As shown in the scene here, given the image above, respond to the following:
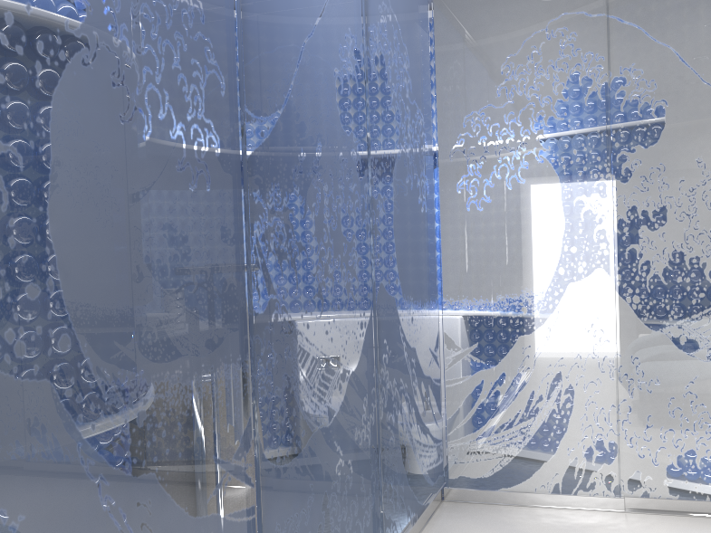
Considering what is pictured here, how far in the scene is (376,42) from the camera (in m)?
3.34

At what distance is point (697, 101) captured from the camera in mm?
3790

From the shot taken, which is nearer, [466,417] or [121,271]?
[121,271]

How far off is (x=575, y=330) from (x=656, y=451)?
71 centimetres

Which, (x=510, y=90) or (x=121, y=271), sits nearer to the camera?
(x=121, y=271)

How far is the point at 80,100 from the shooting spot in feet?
5.32

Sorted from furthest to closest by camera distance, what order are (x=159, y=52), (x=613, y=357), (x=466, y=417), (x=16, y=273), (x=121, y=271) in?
(x=466, y=417)
(x=613, y=357)
(x=159, y=52)
(x=121, y=271)
(x=16, y=273)

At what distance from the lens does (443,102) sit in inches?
164

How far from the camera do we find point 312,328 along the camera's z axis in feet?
8.77

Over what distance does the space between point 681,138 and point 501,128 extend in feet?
2.86

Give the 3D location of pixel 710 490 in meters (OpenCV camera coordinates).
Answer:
(1.73, 1.09, 3.83)

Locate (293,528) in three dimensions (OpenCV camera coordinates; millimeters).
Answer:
(-192, 809, 2477)

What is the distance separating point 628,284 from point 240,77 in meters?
2.45

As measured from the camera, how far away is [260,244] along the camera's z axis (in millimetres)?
2315

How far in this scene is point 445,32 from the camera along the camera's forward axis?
415 centimetres

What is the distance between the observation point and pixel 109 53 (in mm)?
1714

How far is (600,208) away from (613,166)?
22cm

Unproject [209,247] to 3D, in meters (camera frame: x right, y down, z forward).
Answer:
(-0.38, -0.05, 2.09)

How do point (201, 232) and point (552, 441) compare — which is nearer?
point (201, 232)

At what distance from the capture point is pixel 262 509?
2280mm

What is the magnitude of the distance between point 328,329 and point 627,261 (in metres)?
1.84

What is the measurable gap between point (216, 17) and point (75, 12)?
0.59 metres

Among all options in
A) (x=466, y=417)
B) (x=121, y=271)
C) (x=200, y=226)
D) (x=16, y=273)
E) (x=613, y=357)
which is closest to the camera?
(x=16, y=273)
